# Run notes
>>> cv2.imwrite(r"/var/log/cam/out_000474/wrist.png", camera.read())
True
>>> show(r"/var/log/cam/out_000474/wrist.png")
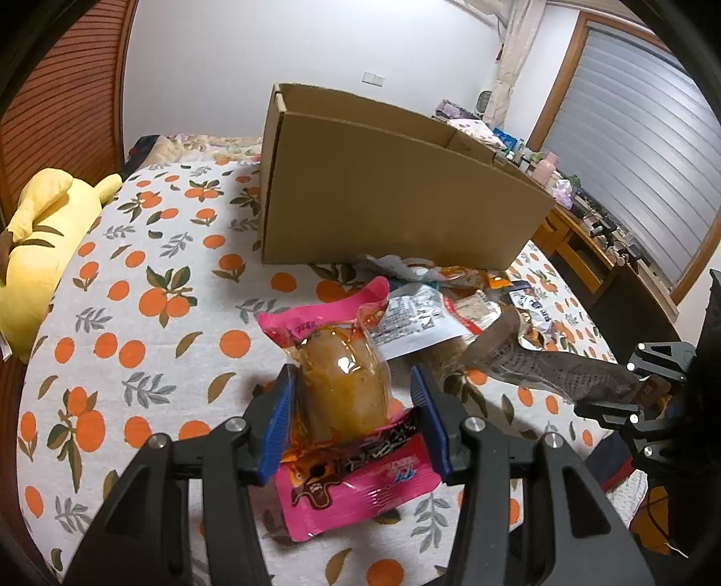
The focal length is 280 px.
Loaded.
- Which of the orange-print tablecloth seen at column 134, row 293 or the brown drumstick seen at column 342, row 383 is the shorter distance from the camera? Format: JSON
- {"estimate": "brown drumstick"}
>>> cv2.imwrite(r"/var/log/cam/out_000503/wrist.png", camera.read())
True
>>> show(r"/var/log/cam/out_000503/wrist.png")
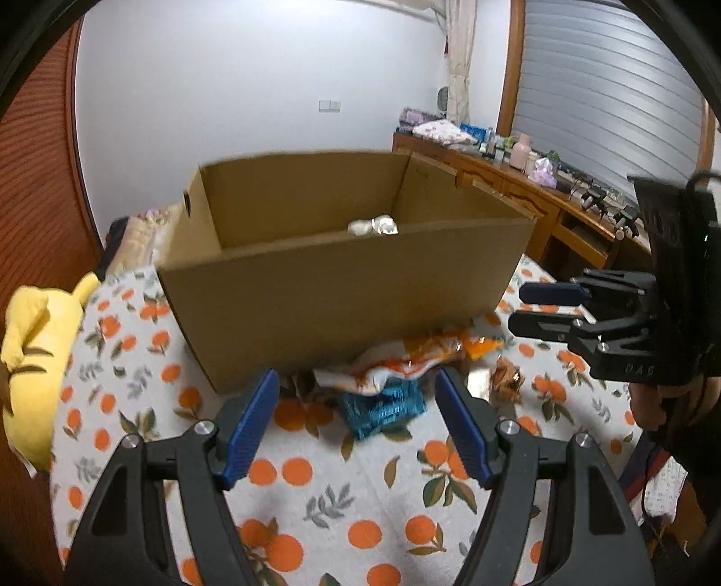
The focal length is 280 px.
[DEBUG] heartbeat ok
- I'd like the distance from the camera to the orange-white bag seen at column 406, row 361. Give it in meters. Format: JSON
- {"estimate_m": 0.210}
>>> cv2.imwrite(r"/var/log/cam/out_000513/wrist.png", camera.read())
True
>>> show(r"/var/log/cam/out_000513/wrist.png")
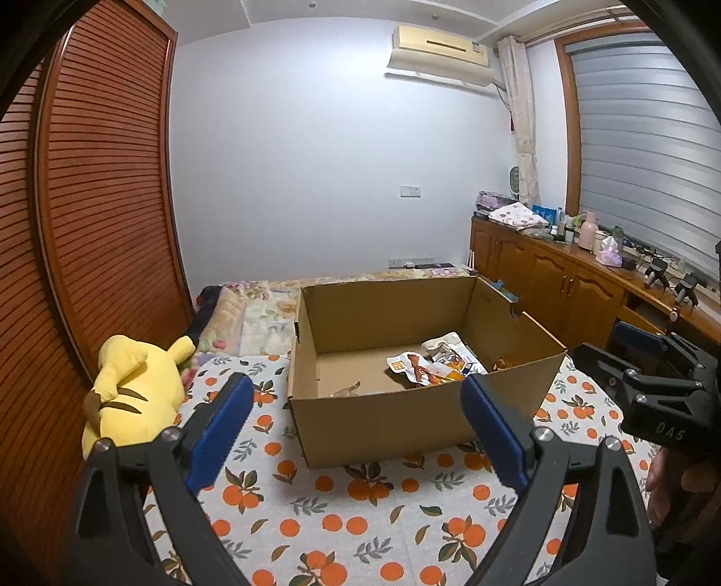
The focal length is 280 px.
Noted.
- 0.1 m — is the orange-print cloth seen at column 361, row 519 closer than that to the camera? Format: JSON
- {"estimate": false}
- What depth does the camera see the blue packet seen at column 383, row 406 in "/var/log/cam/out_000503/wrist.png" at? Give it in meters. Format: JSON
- {"estimate_m": 0.186}
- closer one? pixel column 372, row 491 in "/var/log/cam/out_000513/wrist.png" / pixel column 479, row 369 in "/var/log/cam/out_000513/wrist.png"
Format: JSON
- {"estimate": "pixel column 372, row 491 in \"/var/log/cam/out_000513/wrist.png\""}
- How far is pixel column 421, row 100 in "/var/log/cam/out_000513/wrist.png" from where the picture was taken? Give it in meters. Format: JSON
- {"estimate_m": 1.754}
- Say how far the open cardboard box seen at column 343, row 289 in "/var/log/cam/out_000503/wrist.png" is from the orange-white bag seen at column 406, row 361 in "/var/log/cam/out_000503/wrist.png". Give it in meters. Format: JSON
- {"estimate_m": 0.082}
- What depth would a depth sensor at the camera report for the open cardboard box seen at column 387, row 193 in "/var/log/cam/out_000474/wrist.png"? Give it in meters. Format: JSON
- {"estimate_m": 0.196}
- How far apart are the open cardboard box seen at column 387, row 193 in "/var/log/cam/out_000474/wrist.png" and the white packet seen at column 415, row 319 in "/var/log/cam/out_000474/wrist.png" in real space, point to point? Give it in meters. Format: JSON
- {"estimate_m": 0.095}
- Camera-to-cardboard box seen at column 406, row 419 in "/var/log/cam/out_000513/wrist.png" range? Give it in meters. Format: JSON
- {"estimate_m": 0.242}
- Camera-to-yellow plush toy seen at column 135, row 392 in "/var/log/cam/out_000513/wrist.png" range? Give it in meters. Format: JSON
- {"estimate_m": 0.421}
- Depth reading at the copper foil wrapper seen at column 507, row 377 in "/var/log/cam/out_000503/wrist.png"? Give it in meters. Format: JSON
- {"estimate_m": 0.205}
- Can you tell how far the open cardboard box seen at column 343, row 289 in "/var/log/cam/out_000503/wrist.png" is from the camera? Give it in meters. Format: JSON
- {"estimate_m": 0.171}
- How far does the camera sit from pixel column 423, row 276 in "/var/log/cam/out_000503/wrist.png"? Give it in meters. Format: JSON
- {"estimate_m": 0.197}
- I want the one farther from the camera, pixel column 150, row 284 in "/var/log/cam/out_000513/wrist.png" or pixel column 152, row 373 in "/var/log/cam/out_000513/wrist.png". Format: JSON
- {"estimate": "pixel column 150, row 284 in \"/var/log/cam/out_000513/wrist.png\""}
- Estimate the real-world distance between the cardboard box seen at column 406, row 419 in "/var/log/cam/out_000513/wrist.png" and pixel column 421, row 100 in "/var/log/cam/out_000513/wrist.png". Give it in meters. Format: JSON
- {"estimate_m": 2.321}
